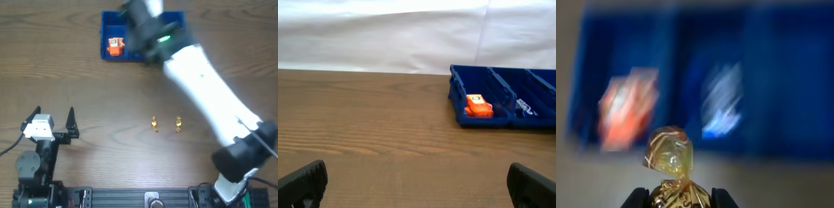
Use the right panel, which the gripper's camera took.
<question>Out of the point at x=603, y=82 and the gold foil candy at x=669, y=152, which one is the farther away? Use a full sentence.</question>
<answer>From the camera's viewpoint, the farther of the point at x=603, y=82 and the gold foil candy at x=669, y=152 is the point at x=603, y=82.</answer>
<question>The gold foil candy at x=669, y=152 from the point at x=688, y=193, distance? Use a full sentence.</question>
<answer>The Euclidean distance from the gold foil candy at x=669, y=152 to the point at x=688, y=193 measures 1.3 centimeters.</answer>
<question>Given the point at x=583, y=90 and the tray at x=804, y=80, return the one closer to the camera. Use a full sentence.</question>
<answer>Between the point at x=583, y=90 and the tray at x=804, y=80, the one that comes first in depth is the point at x=583, y=90.</answer>
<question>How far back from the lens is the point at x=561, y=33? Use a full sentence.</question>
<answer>Relative to the camera, the point at x=561, y=33 sits at a depth of 41.6 centimeters.</answer>
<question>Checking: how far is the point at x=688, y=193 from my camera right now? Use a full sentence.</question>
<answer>The depth of the point at x=688, y=193 is 8.6 centimeters.</answer>
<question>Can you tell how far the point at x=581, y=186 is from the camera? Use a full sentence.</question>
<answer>The point at x=581, y=186 is at a depth of 35.6 centimeters.</answer>
